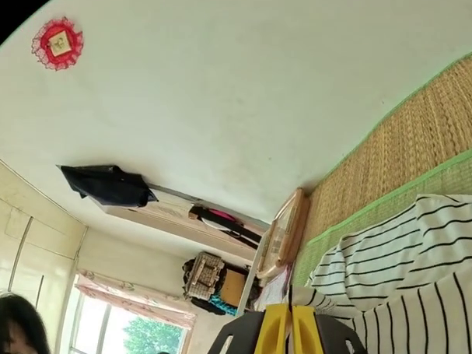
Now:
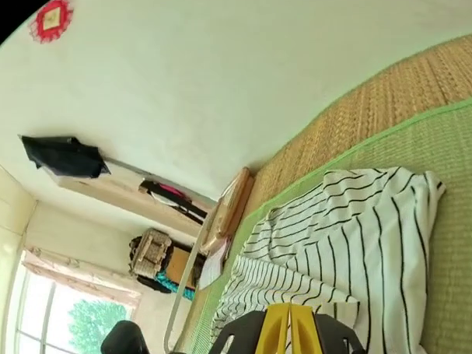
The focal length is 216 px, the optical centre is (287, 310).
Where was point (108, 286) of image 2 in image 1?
[162, 308]
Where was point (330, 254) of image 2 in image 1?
[437, 305]
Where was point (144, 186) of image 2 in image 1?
[193, 212]
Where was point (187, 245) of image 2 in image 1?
[240, 267]
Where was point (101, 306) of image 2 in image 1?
[156, 324]
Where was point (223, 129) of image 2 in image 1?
[273, 149]
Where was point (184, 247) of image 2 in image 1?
[237, 269]
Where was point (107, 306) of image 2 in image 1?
[162, 325]
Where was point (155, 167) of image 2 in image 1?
[203, 192]
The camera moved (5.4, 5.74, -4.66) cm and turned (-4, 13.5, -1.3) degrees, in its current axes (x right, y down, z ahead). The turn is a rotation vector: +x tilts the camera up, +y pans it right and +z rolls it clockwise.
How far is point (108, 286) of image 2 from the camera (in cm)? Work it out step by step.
Same point in image 1: (162, 308)
Lens distortion: too large to triangulate
Depth ~ 225.6 cm
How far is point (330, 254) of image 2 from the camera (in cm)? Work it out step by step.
Same point in image 1: (437, 305)
Lens distortion: too large to triangulate
Depth ~ 27.4 cm
